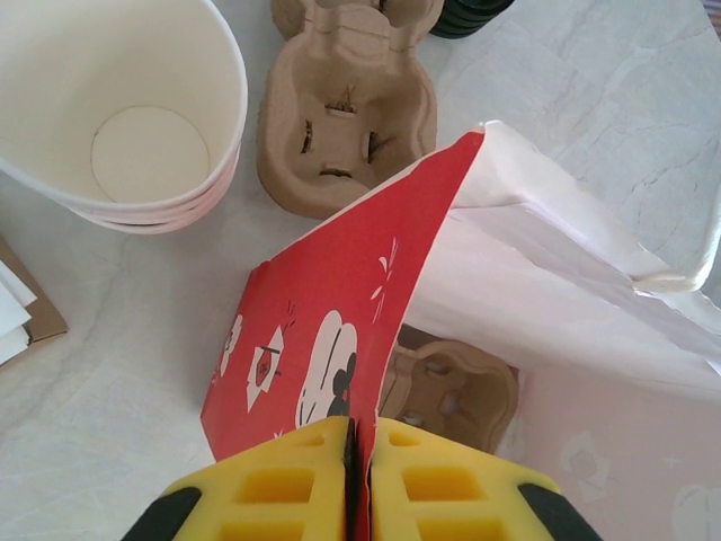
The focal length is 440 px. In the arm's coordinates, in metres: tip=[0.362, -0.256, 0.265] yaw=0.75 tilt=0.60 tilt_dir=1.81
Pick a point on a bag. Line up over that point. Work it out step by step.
Bag: at (338, 304)
Where the gripper would land: (322, 408)
Gap right in the image ≈ 0.005 m
Gap up in the image ≈ 0.028 m
Image right, in the arm's axes = (cos(yaw), sin(yaw)) = (cos(0.75), sin(0.75)) = (0.732, 0.682)
Image up, in the arm's axes = (-sin(yaw), cos(yaw)) = (-0.682, 0.732)
Move = gap right × image right + gap up × image up = 0.005 × (0.732, 0.682) + 0.028 × (-0.682, 0.732) = (-0.015, 0.024) m
Target = tip + move = (0.362, -0.256) + (-0.015, 0.024) = (0.347, -0.232) m
Distance to move = √((-0.015)² + 0.024²) = 0.028 m
Lined up before the move (within 0.02 m)? 0.028 ≥ 0.02, so no
